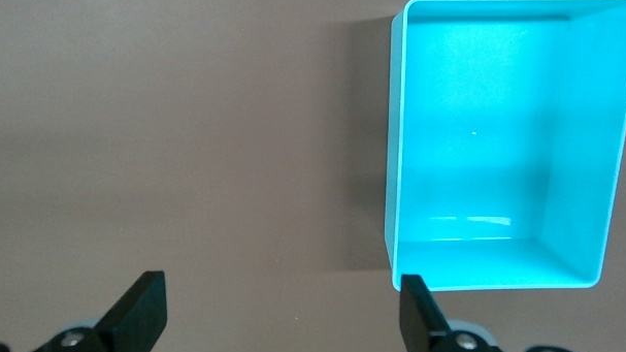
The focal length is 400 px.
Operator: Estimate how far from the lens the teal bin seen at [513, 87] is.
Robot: 503 mm.
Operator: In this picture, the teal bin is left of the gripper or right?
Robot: Right.
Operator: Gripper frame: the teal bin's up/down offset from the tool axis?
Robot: Up by 84 mm.
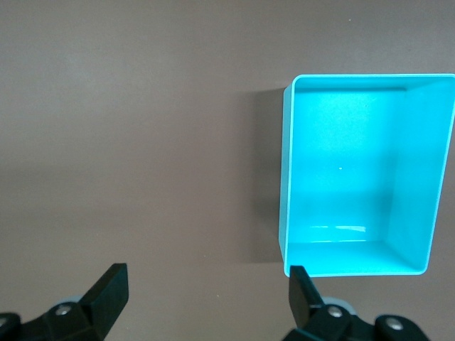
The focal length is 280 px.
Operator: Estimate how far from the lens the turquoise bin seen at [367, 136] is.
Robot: 503 mm.
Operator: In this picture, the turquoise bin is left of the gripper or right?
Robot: Right.
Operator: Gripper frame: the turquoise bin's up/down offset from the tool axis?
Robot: Up by 84 mm.
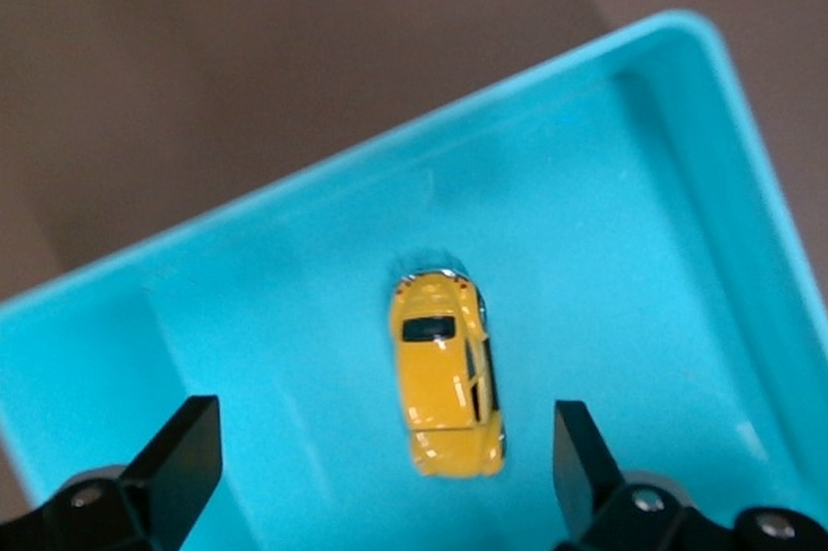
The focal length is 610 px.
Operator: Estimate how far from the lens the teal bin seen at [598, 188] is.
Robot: 290 mm.
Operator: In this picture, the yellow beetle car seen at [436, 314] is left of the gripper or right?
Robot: Right.
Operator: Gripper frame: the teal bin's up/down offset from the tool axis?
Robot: Up by 48 mm.
